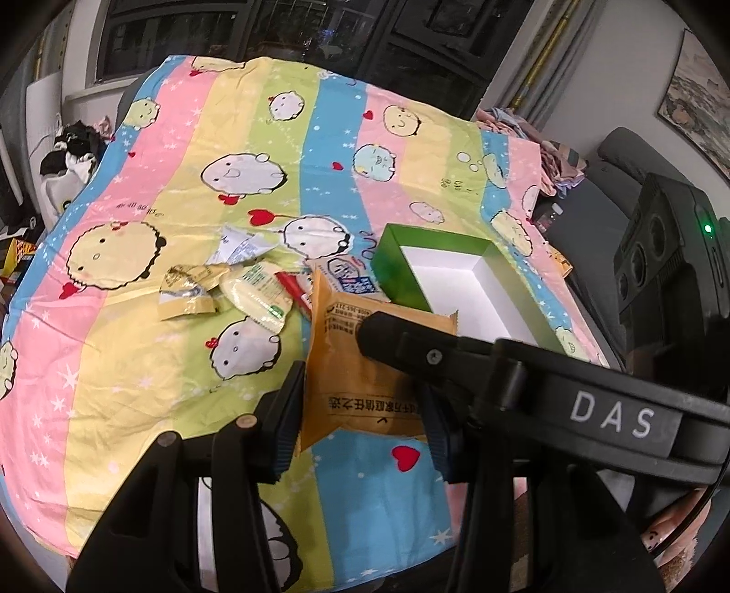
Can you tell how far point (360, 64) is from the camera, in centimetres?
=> 90.6 cm, roughly.
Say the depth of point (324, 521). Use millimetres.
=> Roughly 167 mm.
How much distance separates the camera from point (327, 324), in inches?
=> It's 4.4 in away.
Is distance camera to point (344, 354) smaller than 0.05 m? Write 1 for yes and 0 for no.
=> 0
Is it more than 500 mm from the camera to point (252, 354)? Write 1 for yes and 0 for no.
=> 0
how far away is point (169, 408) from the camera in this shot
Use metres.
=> Maybe 0.183 m.
